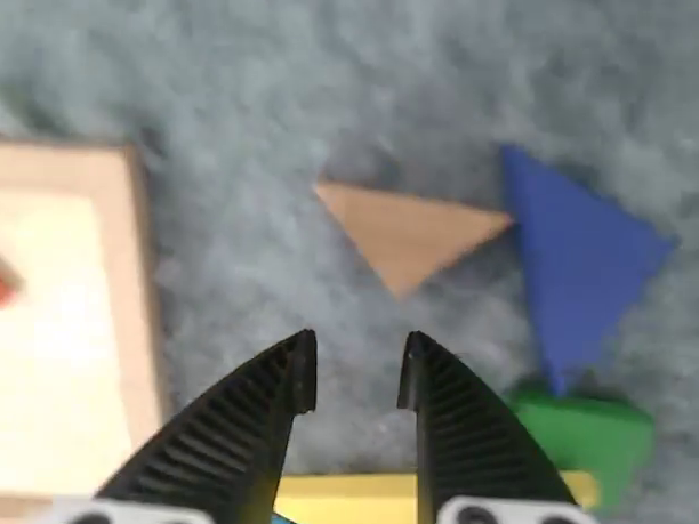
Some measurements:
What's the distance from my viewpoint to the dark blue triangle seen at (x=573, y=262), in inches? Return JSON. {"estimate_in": 5.0}
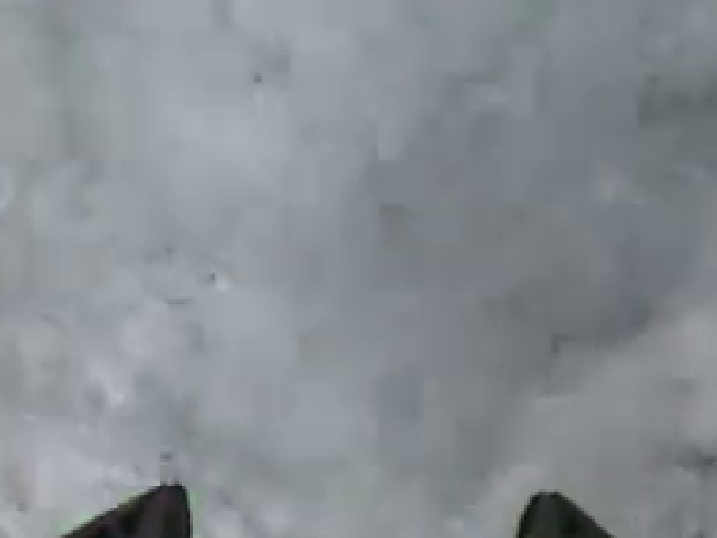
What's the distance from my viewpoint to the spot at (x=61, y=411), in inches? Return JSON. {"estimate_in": 6.2}
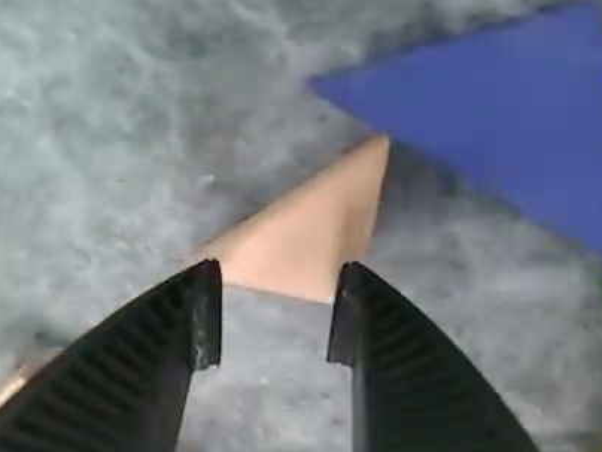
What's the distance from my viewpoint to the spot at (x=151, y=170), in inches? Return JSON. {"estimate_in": 5.2}
